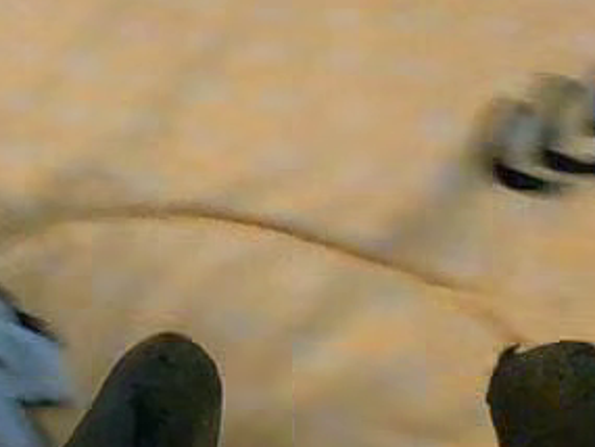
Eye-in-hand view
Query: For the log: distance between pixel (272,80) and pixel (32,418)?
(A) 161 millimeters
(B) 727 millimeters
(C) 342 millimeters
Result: (A)
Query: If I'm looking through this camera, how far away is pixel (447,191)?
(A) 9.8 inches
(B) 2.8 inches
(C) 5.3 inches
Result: (A)
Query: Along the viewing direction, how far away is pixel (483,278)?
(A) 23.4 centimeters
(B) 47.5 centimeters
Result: (A)
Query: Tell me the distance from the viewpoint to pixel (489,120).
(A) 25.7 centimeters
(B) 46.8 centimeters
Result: (A)
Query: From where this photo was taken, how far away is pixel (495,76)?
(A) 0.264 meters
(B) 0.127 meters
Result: (A)
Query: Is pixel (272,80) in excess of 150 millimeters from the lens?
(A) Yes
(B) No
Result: (A)
